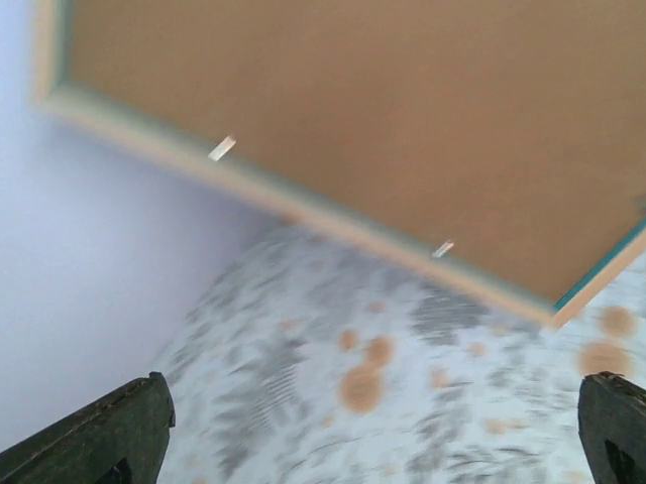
From this vantage point, how far off is the surface at <534, 411>? A rough figure will do.
Answer:
It's about 35cm away.
Guess how far the surface at <308, 260> is from the lens. A rough figure will do.
Answer:
The surface at <308, 260> sits about 55cm away.
What's the camera depth reading for the surface at <63, 269>? A rough figure will do.
Answer:
Looks like 46cm.
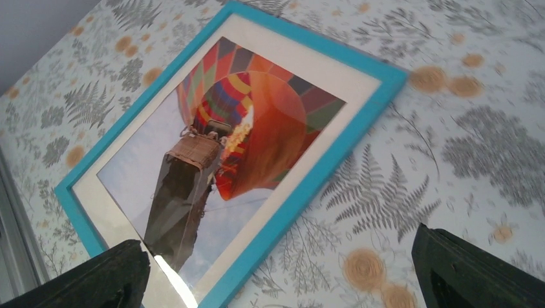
From this vantage point, how far off is the surface at <2, 95>? A rough figure will do.
Answer:
It's about 65cm away.
Guess how far the surface at <483, 139> is from the lens. A rough figure will do.
Answer:
The surface at <483, 139> sits about 29cm away.
What's the camera depth reading for the surface at <481, 198>? A rough figure will do.
Answer:
Looks like 27cm.
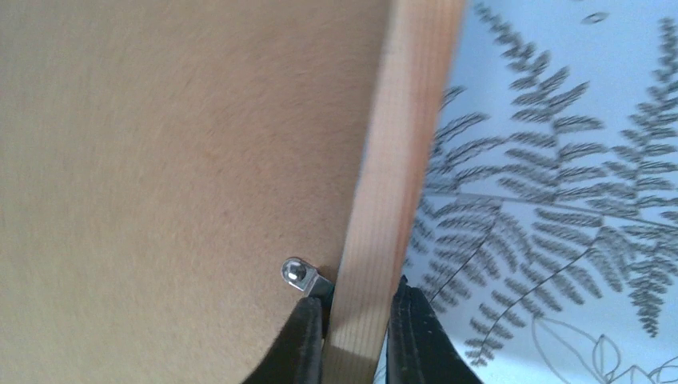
From this vantage point, how far off is the surface at <139, 78>? A rough figure will do.
Answer:
It's about 11cm away.
Guess how far the surface at <127, 91> is from the lens. A rough figure will do.
Answer:
The surface at <127, 91> sits about 11cm away.
What's the camera depth reading for the surface at <258, 215>? A rough figure will do.
Answer:
Looks like 11cm.
